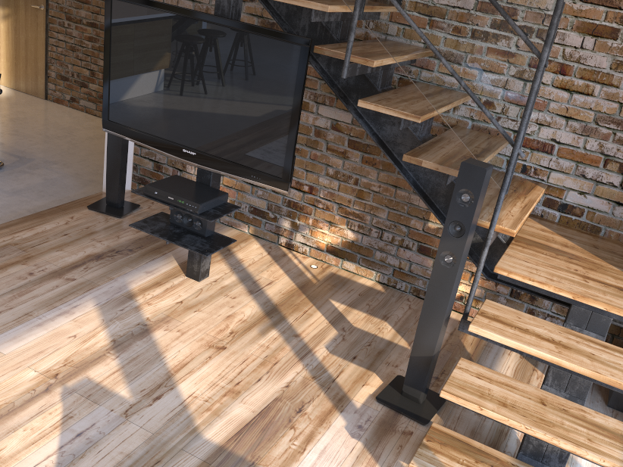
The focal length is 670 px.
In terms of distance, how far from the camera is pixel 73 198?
205 inches

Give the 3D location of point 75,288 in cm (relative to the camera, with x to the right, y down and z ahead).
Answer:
(-127, 30, 362)

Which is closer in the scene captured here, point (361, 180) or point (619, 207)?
point (619, 207)

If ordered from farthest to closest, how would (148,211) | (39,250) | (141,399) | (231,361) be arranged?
(148,211)
(39,250)
(231,361)
(141,399)

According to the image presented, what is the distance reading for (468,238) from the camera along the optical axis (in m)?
2.81

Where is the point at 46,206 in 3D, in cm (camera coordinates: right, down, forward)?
(-197, -20, 500)

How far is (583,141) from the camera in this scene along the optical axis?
352 centimetres

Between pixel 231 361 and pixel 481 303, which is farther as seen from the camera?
pixel 481 303

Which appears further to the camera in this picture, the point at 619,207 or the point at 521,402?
the point at 619,207

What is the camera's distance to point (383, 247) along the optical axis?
13.8 feet

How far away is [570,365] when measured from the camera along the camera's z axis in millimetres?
2689

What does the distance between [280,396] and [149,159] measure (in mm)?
2445

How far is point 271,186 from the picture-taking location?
3.35 m

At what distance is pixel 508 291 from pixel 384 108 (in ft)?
5.02

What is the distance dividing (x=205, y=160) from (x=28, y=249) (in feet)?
4.22

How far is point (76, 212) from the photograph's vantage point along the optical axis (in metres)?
4.52

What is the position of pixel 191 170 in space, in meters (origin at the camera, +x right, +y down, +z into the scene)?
(-0.85, -0.44, 4.73)

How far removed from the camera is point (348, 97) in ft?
11.6

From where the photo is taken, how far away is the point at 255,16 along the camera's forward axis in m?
4.16

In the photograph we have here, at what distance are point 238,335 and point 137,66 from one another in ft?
4.92

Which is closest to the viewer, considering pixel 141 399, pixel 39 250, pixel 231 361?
pixel 141 399

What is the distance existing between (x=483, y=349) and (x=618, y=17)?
1.85 m

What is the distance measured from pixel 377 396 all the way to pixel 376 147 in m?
1.57
